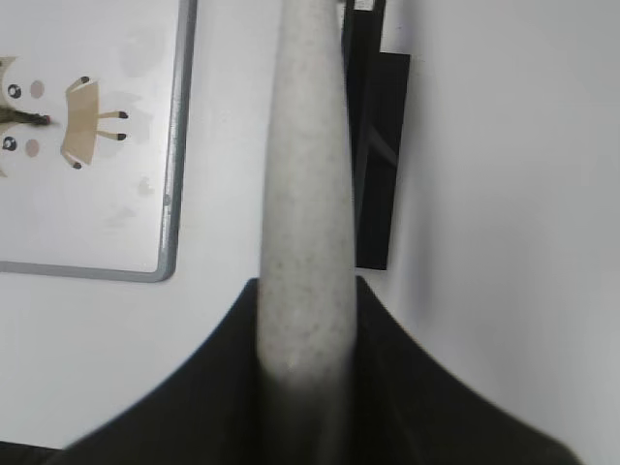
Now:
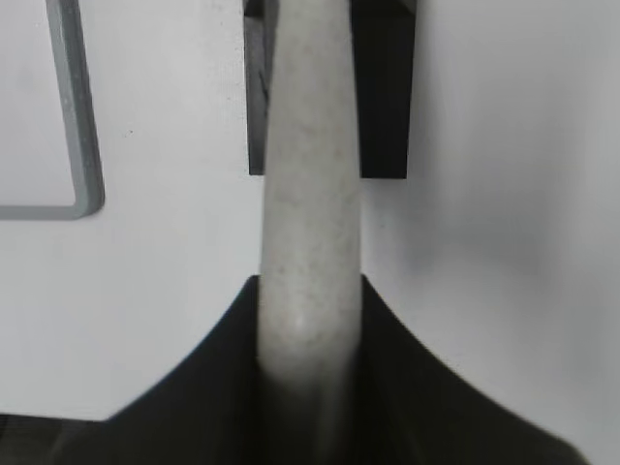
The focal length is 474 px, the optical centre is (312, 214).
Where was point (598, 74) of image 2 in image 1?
[509, 212]
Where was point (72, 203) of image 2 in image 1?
[152, 271]
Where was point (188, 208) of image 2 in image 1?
[234, 280]
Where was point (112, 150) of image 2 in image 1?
[188, 236]
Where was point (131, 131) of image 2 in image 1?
[204, 224]
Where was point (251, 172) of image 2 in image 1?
hidden
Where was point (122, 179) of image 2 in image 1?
[191, 256]
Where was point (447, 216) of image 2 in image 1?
[415, 299]
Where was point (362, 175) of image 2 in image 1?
[358, 265]
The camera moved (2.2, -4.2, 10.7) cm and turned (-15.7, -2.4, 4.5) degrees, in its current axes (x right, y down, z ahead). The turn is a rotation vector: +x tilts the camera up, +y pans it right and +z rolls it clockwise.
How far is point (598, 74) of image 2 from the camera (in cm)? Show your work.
Same point in image 1: (509, 212)
Lens distortion: small
Corrected for the turn = (509, 212) rotated by (15.7, 2.4, -4.5) degrees = (536, 60)
Parallax in x = 536 − 598 = -62 px
Pixels from centre = 536 − 312 = 224 px
Depth = (focal length × move right − pixels from centre × move ahead) / parallax = (474 × 2.2 − 224 × 10.7) / (-62) = (1042.8 − 2396.8) / (-62) = -1354 / (-62) = 21.8 cm
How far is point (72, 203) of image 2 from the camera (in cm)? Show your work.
Same point in image 1: (152, 271)
Lens distortion: small
Corrected for the turn = (152, 271) rotated by (15.7, 2.4, -4.5) degrees = (174, 152)
Parallax in x = 174 − 72 = 102 px
Pixels from centre = 174 − 312 = -138 px
Depth = (focal length × move right − pixels from centre × move ahead) / parallax = (474 × 2.2 − (-138) × 10.7) / 102 = (1042.8 − (-1476.6)) / 102 = 2519.4 / 102 = 24.7 cm
